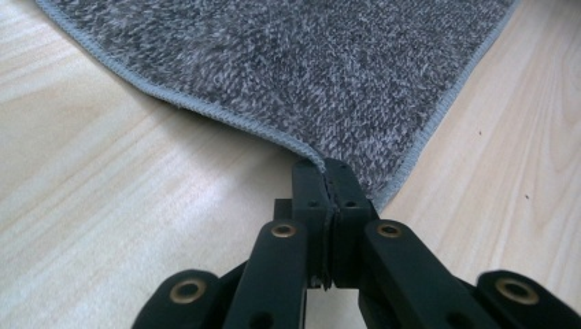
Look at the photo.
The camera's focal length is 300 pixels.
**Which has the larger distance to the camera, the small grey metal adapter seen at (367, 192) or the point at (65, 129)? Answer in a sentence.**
I'd need a view that shows the small grey metal adapter, and this one doesn't.

